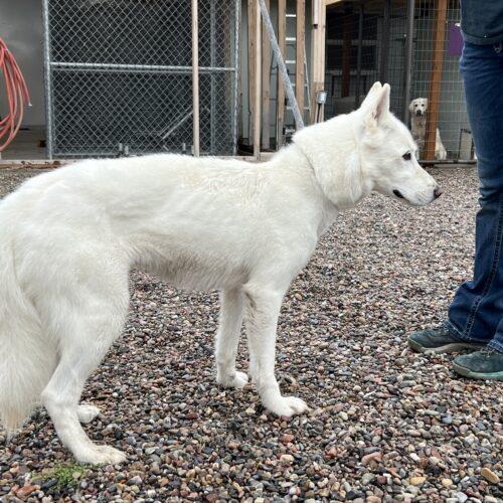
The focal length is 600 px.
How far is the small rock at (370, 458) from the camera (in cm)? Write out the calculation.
Endpoints: (361, 459), (382, 456)
Actual span ≈ 8.3 cm
Span in the image = √((382 - 361)² + (459 - 456)²) = 21 px
Depth = focal length × actual span / span in the image = 600 × 8.3 / 21 = 237.1 cm
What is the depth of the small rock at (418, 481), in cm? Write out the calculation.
Endpoints: (409, 481), (425, 480)
Actual span ≈ 5.9 cm
Span in the image = √((425 - 409)² + (481 - 480)²) = 16 px
Depth = focal length × actual span / span in the image = 600 × 5.9 / 16 = 221.2 cm
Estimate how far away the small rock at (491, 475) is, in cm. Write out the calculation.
Endpoints: (480, 470), (499, 482)
Actual span ≈ 8.4 cm
Span in the image = √((499 - 480)² + (482 - 470)²) = 22 px
Depth = focal length × actual span / span in the image = 600 × 8.4 / 22 = 229.1 cm
